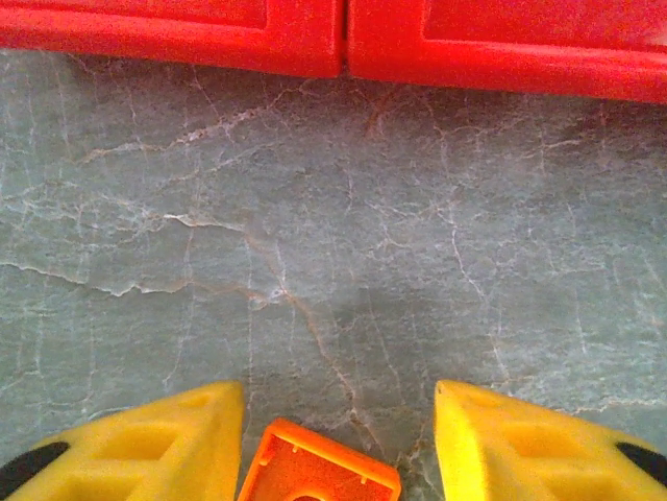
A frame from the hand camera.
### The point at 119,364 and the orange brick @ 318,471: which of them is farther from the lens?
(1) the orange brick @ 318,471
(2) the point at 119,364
2

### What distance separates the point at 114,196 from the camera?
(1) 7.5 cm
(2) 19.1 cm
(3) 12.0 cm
3

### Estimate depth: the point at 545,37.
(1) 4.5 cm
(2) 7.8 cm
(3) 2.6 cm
2

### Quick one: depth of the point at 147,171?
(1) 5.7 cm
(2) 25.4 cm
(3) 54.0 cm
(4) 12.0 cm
4

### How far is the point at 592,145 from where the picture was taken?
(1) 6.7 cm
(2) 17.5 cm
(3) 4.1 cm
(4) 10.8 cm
4

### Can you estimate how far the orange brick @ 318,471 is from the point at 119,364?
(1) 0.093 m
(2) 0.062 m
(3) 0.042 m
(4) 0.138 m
2

